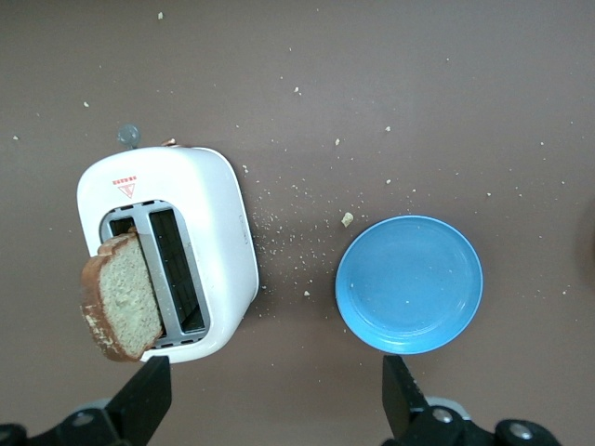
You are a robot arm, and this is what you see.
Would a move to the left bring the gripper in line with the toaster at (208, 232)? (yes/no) Yes.
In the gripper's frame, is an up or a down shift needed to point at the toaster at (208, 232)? Up.
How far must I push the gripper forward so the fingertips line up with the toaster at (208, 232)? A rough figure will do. 0.19 metres.
